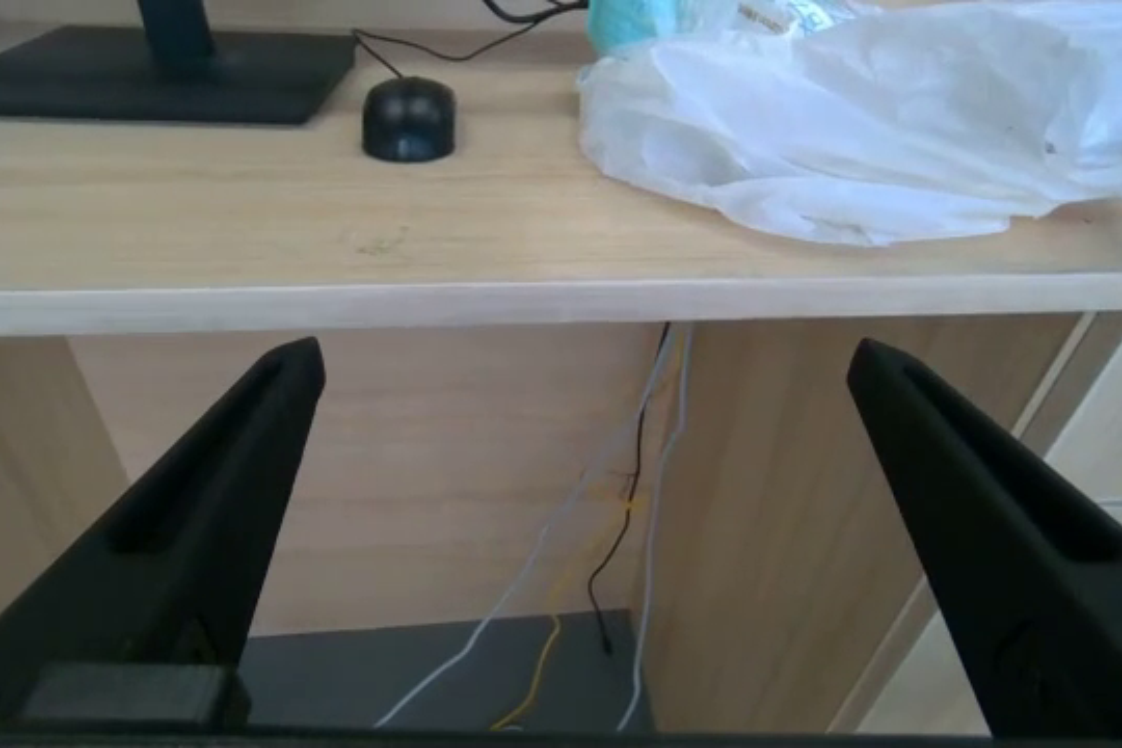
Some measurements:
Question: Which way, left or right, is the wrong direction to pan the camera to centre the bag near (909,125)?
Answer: left

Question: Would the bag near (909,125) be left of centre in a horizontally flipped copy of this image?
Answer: yes

